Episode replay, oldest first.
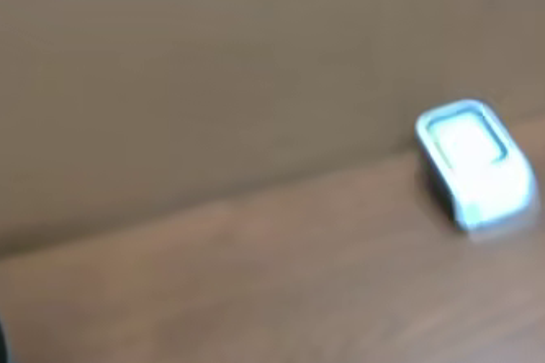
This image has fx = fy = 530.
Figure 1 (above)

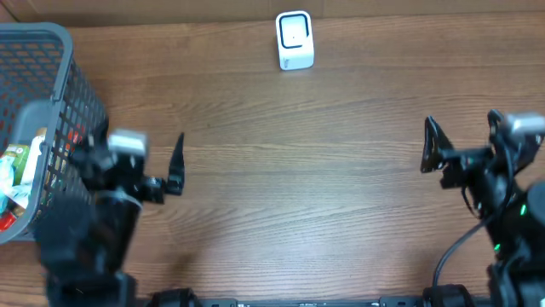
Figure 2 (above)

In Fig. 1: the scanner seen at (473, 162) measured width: 4 inches
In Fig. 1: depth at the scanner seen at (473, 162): 24 inches
